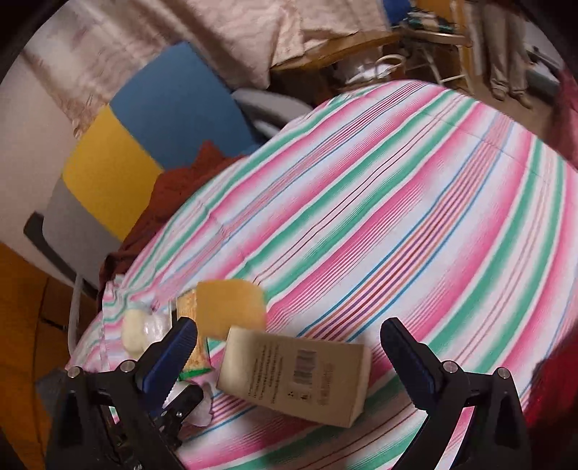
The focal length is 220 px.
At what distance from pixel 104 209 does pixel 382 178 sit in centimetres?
99.1

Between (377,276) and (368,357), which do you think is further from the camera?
(377,276)

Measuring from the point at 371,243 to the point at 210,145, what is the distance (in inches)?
23.39

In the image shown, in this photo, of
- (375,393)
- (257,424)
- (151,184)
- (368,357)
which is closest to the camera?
(368,357)

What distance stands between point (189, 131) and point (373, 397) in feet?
2.891

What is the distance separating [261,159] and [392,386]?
0.324 m

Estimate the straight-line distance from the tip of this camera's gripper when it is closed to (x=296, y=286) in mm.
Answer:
78

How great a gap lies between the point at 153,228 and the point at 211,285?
0.551m

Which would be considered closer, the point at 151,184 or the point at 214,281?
the point at 214,281

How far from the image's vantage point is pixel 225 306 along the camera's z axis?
0.190 m

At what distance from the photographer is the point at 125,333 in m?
0.217

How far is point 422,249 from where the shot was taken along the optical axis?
16.8 centimetres

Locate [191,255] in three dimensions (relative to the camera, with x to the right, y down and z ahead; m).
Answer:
(-0.136, 0.003, 0.294)

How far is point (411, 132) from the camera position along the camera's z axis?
230 mm

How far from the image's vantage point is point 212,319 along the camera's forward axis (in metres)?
0.189

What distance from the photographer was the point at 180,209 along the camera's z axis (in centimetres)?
34.6

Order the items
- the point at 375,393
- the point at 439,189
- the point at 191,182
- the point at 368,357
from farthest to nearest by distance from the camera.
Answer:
the point at 191,182, the point at 439,189, the point at 375,393, the point at 368,357

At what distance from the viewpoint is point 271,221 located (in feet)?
0.848

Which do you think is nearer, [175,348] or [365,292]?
[175,348]

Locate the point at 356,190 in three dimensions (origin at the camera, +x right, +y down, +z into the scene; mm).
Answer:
(73, -67, 226)

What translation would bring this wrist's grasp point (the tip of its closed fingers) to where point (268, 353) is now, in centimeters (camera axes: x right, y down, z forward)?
(-1.4, 2.7, 0.3)

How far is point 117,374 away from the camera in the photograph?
56mm

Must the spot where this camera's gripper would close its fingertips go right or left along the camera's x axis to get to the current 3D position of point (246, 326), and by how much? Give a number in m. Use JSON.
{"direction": "left", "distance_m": 0.038}

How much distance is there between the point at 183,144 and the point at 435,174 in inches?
31.65

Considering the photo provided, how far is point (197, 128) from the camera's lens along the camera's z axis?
0.674 metres

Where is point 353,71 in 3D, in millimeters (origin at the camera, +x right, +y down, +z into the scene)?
(233, -651, 572)

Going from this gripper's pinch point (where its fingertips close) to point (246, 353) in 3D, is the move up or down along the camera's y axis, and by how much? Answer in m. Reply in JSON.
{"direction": "down", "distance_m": 0.031}
